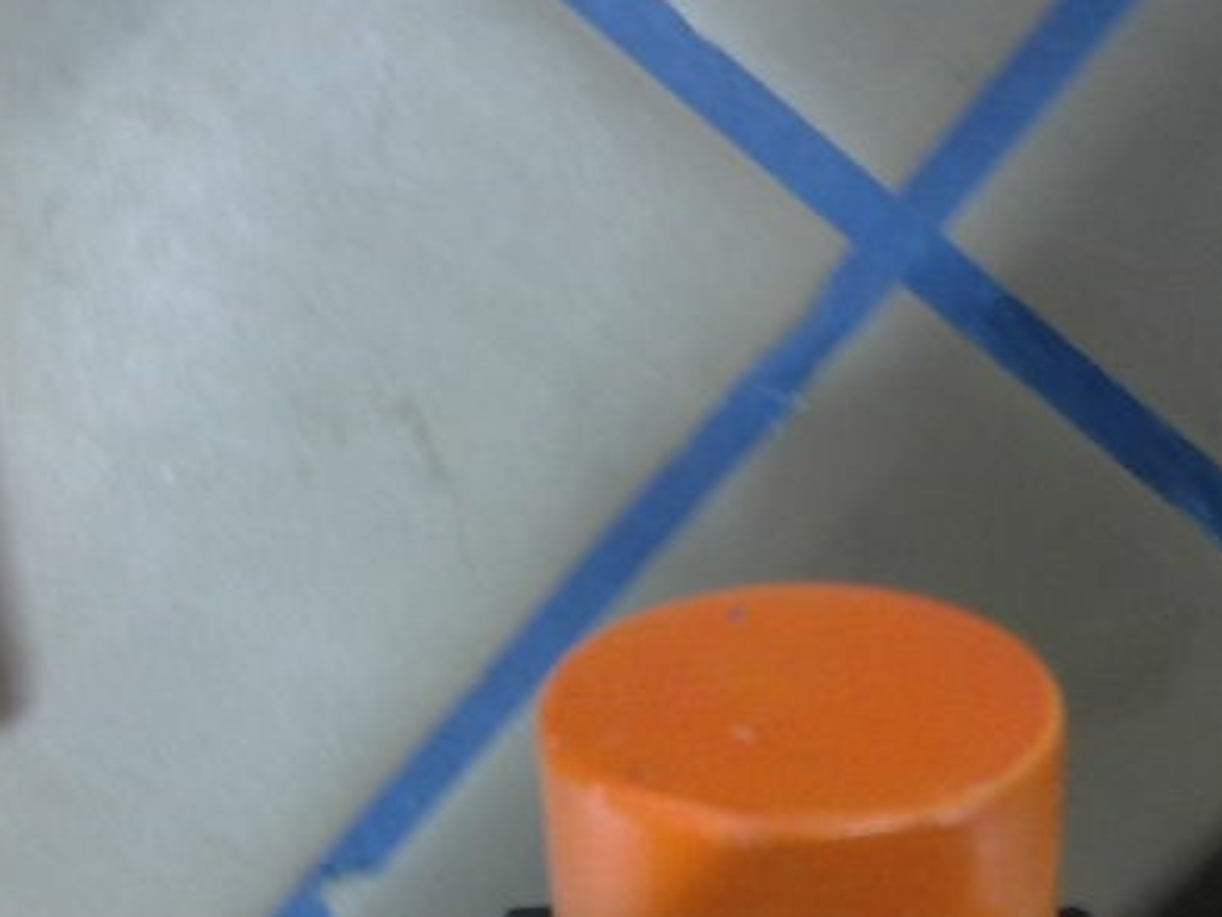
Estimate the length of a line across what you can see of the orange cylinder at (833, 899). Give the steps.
Physical size ≈ 4.4 cm
Edge pixels: (556, 899), (1055, 899)
Apparent size = 1055 - 556 = 499 px
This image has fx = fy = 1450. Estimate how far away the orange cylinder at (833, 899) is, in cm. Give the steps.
Depth = focal length × physical size / apparent size = 1450 × 4.4 / 499 = 12.8 cm
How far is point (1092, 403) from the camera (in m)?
0.240
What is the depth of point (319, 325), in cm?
23.8
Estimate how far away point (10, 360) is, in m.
0.241
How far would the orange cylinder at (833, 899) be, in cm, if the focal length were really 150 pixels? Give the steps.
Depth = focal length × physical size / apparent size = 150 × 4.4 / 499 = 1.3 cm
